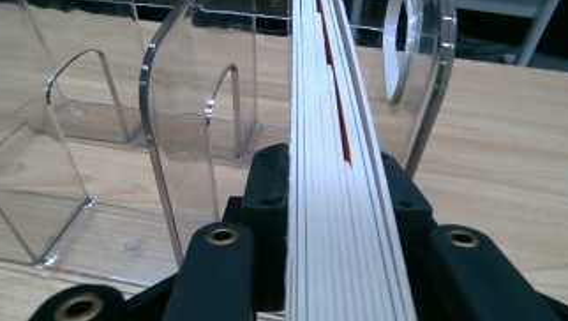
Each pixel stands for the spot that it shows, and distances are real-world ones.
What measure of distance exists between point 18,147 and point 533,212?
28.2 centimetres

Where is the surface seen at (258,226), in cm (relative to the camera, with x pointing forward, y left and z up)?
(7.8, 0.5, -1.4)

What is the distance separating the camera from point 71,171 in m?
0.208

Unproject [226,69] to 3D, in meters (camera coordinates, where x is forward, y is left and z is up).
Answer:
(0.190, 0.028, 0.045)

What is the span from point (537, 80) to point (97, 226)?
389 millimetres

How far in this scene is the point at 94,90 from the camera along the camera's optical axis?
320 millimetres

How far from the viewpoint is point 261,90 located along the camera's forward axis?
0.327 metres

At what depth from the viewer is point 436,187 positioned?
0.816 feet

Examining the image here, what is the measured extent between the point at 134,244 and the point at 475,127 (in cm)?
25.8

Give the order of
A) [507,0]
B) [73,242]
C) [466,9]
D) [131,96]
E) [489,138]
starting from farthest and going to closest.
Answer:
[466,9]
[507,0]
[489,138]
[131,96]
[73,242]

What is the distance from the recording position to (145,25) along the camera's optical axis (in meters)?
0.244

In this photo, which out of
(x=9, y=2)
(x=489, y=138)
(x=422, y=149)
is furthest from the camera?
(x=489, y=138)

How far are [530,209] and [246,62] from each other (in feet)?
0.652

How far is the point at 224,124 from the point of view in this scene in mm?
288

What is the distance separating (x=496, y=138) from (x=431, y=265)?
262 mm

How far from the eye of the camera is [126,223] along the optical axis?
0.720 feet

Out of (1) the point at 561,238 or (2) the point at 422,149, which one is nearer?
(2) the point at 422,149

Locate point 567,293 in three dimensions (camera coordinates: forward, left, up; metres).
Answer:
(0.194, -0.147, -0.069)

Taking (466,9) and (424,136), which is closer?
(424,136)

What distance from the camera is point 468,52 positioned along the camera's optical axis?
1869mm

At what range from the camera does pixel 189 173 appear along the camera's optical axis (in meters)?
0.154

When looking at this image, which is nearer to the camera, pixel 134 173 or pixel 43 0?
pixel 43 0

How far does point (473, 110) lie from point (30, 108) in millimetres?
308
